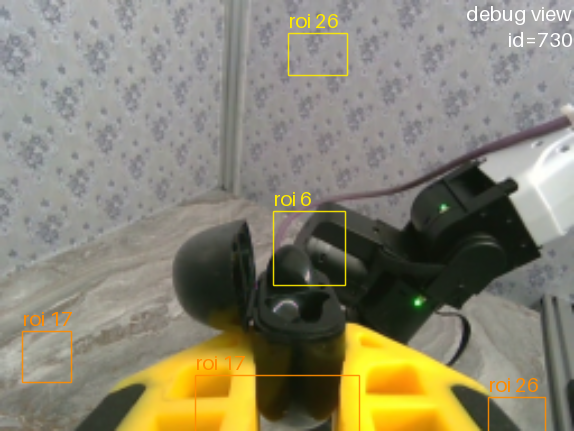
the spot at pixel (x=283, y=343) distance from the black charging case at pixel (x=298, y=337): 0.3 centimeters
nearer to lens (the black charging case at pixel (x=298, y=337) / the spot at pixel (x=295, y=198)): the black charging case at pixel (x=298, y=337)
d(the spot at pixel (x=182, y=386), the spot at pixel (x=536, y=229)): 24.7 centimeters
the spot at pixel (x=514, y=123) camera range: 58.1 centimeters
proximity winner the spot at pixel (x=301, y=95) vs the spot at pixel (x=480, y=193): the spot at pixel (x=480, y=193)
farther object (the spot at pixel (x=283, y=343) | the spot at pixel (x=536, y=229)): the spot at pixel (x=536, y=229)
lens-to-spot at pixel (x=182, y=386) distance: 6.6 centimeters
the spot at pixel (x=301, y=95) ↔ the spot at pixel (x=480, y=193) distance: 58.0 centimeters
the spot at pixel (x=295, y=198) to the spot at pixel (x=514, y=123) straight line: 46.7 centimeters
